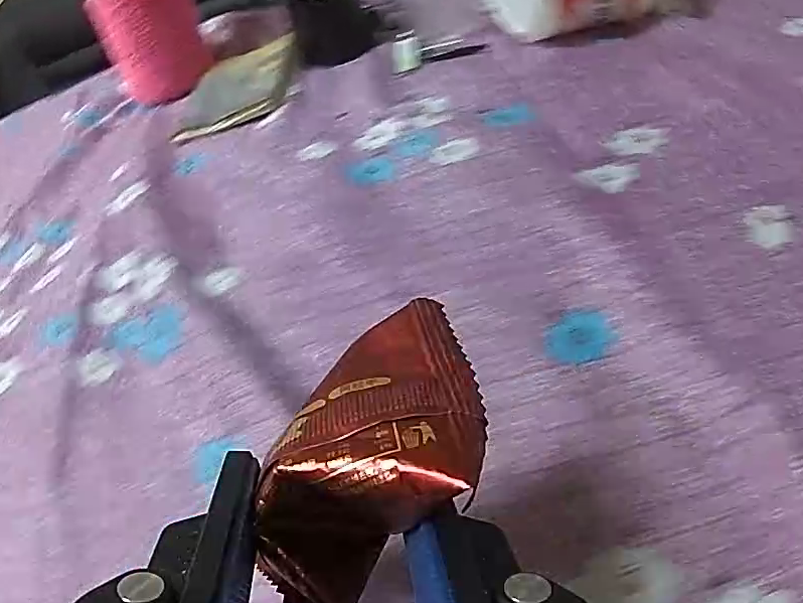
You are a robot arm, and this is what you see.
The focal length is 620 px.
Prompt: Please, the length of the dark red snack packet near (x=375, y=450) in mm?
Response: around 55 mm

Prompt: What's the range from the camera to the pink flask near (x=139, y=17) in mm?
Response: That's 422 mm.

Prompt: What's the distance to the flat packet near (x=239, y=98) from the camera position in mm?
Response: Depth: 401 mm.

